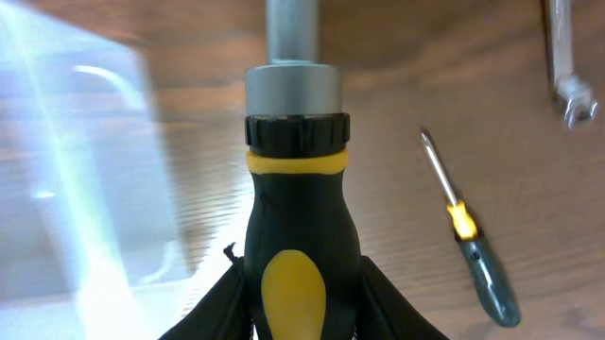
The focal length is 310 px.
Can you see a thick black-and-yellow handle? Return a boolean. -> True
